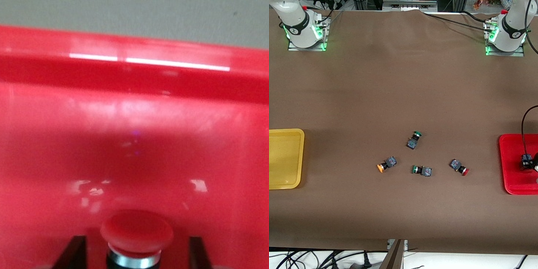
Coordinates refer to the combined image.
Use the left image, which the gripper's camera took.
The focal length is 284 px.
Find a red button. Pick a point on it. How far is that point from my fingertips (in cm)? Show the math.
Where the fingertips would meet: at (136, 249), depth ≈ 16.4 cm
Red button: at (136, 233), depth ≈ 14.5 cm
Ahead = object depth − fingertip depth = 14.5 − 16.4 = -1.9 cm
Right of the fingertips ≈ 0.1 cm
Down from the fingertips ≈ -1.6 cm
Straight-line distance = √(ahead² + right² + down²) = √((-1.9)² + 0.1² + (-1.6)²) = 2.5 cm
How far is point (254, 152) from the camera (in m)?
0.17
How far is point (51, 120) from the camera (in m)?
0.16
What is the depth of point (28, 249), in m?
0.17
